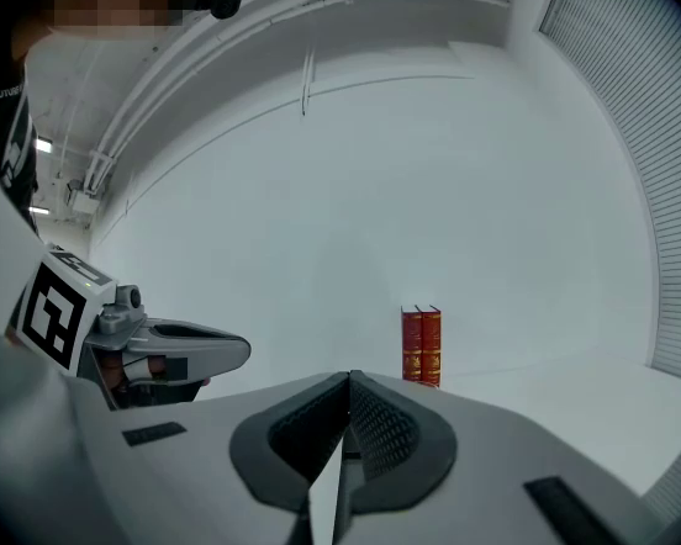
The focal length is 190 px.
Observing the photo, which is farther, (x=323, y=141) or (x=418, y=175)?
(x=323, y=141)

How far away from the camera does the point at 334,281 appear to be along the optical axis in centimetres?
68.5

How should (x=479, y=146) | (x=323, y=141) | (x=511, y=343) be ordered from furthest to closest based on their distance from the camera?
(x=323, y=141) > (x=479, y=146) > (x=511, y=343)

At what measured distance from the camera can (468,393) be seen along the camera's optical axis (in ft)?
1.71

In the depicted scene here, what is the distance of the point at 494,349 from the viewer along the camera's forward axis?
1.682ft

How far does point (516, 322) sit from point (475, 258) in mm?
283

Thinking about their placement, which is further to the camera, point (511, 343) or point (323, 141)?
point (323, 141)

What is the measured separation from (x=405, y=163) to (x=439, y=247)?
353mm

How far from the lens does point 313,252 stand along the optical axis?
0.71 metres

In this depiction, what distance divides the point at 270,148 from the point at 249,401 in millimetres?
1066

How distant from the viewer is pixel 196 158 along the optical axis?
1010mm

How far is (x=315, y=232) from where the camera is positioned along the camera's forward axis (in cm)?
71.9

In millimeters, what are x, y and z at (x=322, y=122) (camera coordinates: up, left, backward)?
(714, 90, -756)

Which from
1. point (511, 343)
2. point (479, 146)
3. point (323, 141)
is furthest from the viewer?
point (323, 141)

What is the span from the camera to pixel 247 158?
0.86 meters

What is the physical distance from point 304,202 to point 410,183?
425 millimetres

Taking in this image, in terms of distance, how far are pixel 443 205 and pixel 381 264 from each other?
31.4cm

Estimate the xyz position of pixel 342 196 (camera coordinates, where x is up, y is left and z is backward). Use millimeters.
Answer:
(296, -6, -701)

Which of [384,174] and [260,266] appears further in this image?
[260,266]

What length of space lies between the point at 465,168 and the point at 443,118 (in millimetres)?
266

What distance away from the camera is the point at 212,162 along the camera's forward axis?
94.6 centimetres

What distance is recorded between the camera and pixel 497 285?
52.8cm

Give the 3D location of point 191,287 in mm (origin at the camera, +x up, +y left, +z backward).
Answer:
(-81, 846, -907)
